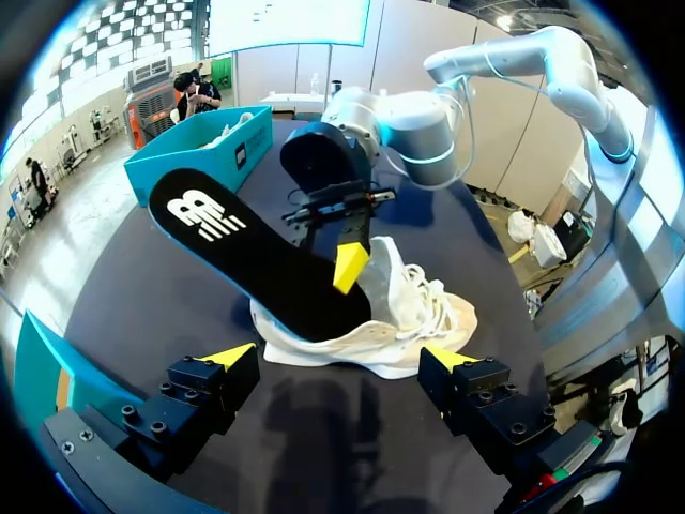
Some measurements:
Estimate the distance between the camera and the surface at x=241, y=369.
It's 0.08 meters away.

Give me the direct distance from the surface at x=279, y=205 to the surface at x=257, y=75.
approx 2.41 meters

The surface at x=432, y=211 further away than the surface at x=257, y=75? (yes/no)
No

